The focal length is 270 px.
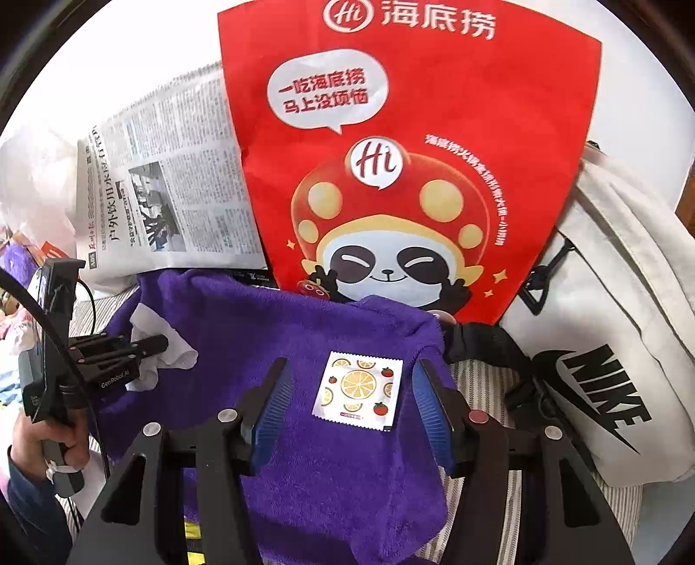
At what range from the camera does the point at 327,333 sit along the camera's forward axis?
0.793ft

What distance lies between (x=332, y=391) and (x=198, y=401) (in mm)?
129

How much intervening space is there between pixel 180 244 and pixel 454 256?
0.875 ft

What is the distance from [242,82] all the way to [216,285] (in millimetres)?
196

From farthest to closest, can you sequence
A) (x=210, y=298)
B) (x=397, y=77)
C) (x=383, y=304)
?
(x=210, y=298) → (x=383, y=304) → (x=397, y=77)

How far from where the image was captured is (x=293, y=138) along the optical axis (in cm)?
15.0

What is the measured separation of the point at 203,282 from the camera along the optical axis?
254mm

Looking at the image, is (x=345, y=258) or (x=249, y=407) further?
(x=345, y=258)

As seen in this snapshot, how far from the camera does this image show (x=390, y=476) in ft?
0.526

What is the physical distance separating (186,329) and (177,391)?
0.238ft

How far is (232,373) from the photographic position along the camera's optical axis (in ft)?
0.733

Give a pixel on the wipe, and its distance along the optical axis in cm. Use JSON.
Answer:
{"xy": [170, 348], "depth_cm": 22.1}

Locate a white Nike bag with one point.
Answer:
(617, 348)

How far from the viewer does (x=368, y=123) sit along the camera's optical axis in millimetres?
133

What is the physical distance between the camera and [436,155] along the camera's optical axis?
0.136 metres

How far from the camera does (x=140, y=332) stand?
0.207m

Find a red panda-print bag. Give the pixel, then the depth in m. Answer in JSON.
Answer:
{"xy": [413, 152], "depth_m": 0.139}

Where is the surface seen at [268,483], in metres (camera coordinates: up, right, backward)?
(-0.145, -0.066, -0.162)

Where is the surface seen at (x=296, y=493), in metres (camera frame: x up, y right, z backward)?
(-0.150, -0.042, -0.158)

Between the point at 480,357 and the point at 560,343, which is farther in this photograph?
the point at 480,357
